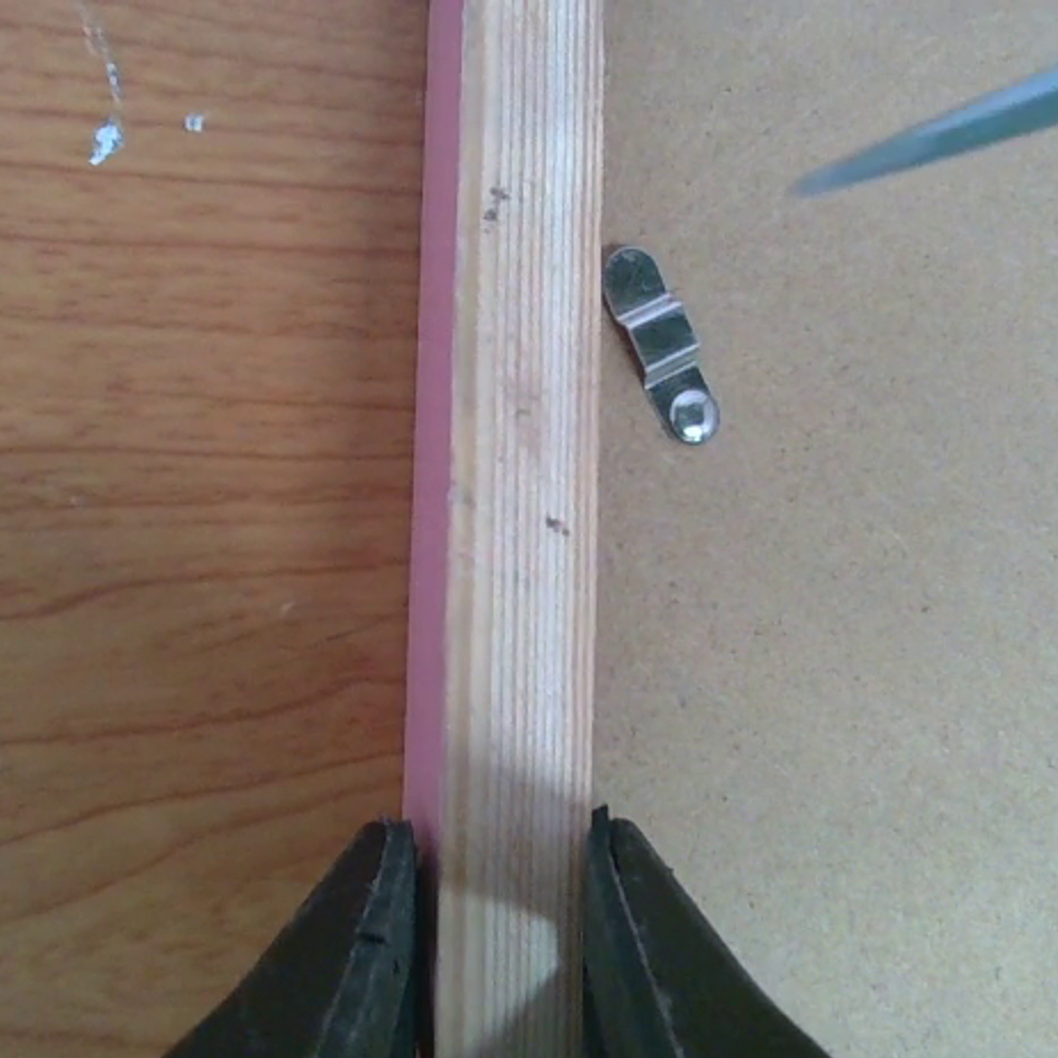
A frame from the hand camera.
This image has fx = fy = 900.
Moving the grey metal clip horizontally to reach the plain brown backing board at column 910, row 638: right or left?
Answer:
right
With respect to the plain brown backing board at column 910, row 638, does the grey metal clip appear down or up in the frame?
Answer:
up
